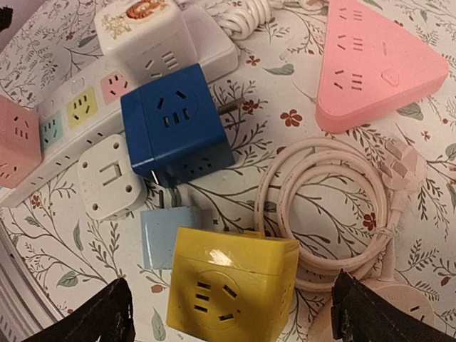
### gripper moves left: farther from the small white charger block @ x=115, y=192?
No

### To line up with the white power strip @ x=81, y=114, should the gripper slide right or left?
Left

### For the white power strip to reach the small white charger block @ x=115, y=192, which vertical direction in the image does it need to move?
Down

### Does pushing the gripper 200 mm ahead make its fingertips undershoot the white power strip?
No

